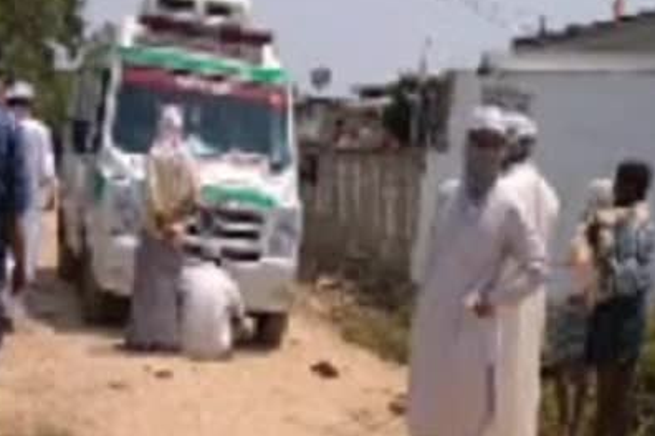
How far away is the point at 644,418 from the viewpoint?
37.5 feet

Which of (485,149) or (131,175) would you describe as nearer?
(485,149)

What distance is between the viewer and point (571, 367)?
948 cm

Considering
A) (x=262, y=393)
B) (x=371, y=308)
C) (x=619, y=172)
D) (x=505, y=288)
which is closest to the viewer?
(x=505, y=288)

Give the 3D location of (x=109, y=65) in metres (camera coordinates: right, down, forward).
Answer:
(-1.85, -1.30, 14.11)

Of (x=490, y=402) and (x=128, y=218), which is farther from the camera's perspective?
(x=128, y=218)

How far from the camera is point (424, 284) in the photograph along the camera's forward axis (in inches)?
282

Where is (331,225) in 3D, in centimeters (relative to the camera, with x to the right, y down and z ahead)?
(6, 11, 2397)

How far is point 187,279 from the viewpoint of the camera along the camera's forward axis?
39.7 feet

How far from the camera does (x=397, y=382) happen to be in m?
12.7

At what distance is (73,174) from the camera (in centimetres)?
1509

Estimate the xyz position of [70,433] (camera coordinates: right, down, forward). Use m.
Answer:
(-1.36, 1.14, 8.70)

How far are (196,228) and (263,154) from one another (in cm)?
134

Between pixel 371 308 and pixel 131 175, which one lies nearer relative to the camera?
pixel 131 175

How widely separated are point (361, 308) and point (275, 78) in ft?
15.6

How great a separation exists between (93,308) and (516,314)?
6.30 meters

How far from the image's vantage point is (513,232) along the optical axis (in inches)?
275

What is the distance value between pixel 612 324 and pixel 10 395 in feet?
11.5

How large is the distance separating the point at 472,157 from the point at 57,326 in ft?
22.4

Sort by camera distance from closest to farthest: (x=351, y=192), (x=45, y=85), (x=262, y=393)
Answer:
(x=262, y=393) < (x=351, y=192) < (x=45, y=85)

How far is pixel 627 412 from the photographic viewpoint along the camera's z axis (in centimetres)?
903

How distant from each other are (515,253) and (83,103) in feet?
29.6

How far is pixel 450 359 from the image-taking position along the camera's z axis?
7.01 metres
